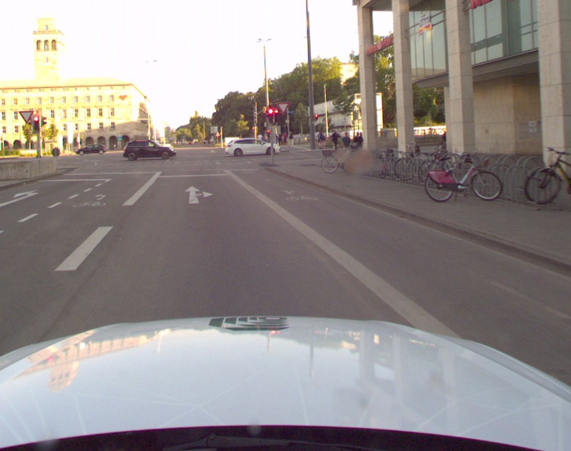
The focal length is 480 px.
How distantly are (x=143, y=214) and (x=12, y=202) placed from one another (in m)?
4.91

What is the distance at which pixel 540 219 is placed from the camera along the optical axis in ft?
28.0

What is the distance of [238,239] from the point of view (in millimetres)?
7532

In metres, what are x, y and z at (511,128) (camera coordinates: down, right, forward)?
(-5.15, 11.82, 25.95)

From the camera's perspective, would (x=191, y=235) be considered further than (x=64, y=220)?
No

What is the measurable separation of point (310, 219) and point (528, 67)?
59.8ft

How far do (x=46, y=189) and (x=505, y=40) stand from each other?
784 inches

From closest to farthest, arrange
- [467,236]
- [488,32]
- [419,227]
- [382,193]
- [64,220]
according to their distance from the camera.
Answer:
[467,236] → [419,227] → [64,220] → [382,193] → [488,32]

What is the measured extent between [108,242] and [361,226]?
421 cm

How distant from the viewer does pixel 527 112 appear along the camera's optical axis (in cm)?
2514

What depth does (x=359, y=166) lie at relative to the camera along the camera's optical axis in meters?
19.7

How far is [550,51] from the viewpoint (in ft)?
46.7

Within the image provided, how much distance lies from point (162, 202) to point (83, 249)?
5.17 metres

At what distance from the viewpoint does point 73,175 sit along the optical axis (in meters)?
23.3

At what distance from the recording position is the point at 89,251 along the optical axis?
6.64m

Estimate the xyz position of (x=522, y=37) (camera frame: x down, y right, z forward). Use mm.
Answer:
(-7825, 9847, 19929)

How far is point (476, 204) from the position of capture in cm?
1037

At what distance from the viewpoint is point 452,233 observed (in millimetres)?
7840

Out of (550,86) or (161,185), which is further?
(161,185)

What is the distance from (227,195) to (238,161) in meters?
19.5

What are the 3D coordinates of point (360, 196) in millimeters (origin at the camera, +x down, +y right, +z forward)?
(-751, 1754, 11874)

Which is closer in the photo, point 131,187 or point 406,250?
point 406,250

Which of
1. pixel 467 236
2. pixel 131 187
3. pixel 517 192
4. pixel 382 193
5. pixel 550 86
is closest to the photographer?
pixel 467 236
